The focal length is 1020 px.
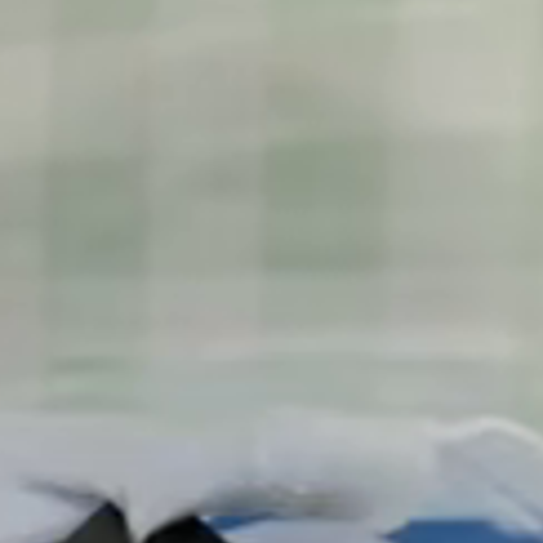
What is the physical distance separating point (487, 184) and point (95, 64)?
13.6cm

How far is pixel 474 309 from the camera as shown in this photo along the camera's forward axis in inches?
12.49

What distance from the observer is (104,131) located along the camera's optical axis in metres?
0.35

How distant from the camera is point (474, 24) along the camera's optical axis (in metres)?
0.32

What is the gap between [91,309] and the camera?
350 mm

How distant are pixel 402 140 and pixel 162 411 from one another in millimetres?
118

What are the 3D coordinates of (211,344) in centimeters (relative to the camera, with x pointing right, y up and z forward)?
(-2.0, -2.4, 33.9)

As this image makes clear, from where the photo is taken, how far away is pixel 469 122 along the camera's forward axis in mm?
319

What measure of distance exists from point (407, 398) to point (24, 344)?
0.13 meters

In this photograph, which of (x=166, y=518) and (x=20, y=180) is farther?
(x=20, y=180)

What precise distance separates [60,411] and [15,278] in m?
0.05

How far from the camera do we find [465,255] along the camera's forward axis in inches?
12.53

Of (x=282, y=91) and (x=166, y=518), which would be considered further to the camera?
(x=282, y=91)

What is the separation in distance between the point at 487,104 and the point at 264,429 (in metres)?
0.12

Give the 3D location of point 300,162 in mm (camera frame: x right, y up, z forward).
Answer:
(9, 35, 332)

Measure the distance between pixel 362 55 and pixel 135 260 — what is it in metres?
0.10

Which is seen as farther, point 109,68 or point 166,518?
point 109,68

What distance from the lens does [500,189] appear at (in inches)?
12.42

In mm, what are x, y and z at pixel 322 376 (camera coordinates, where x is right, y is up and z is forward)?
(16, -33, 329)

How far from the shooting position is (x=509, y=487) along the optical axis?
319 mm

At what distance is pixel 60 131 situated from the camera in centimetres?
35.3
